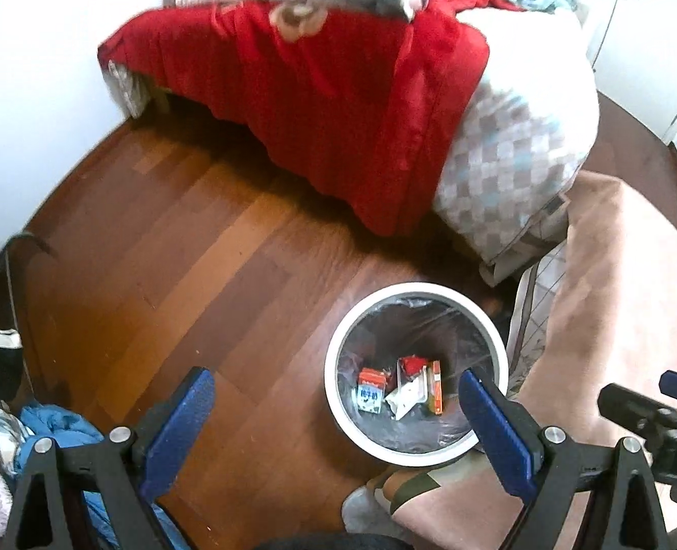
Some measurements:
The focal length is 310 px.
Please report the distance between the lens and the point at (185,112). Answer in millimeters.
approximately 1116 millimeters
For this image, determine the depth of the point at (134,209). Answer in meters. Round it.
approximately 0.88 meters
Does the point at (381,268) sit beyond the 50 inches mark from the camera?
no
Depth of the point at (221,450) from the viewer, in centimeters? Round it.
approximately 57 centimeters
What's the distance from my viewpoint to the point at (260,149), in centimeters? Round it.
approximately 97 centimeters
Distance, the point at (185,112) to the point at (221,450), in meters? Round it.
approximately 1.29 meters
